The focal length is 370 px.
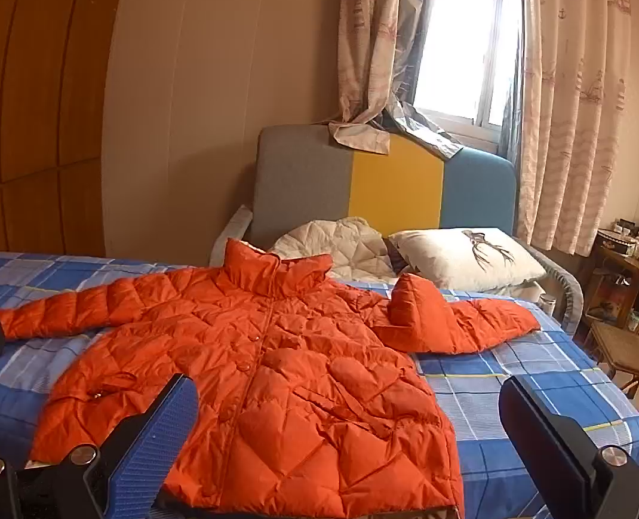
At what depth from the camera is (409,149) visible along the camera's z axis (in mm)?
1470

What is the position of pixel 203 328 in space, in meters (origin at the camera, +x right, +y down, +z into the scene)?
(-0.186, 0.108, 0.559)

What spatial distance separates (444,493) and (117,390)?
400 millimetres

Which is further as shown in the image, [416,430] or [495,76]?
[495,76]

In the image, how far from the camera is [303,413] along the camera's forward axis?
0.403 meters

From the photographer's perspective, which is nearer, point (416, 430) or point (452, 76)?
point (416, 430)

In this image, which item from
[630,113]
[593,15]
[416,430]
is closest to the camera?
[416,430]

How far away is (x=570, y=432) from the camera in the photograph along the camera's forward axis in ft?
0.228

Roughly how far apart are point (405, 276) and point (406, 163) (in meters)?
0.910

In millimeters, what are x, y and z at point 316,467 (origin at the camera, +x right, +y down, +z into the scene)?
(-7, 210, 330)

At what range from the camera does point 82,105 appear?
56.16 inches

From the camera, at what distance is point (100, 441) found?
0.320m

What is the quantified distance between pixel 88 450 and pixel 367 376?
448 mm

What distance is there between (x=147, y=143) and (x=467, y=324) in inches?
68.31

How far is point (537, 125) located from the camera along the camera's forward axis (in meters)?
1.414

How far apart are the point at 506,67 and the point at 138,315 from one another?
194.6 cm

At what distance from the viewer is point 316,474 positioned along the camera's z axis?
0.321 metres

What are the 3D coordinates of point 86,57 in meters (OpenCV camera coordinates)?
(-1.167, -0.996, 1.336)

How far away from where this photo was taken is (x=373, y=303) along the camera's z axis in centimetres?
72.9

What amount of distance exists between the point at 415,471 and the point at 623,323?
1.830 metres

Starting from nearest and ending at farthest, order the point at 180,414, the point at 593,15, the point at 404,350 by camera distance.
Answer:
the point at 180,414, the point at 404,350, the point at 593,15

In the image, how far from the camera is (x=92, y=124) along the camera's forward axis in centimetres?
155.7

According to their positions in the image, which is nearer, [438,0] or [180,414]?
[180,414]
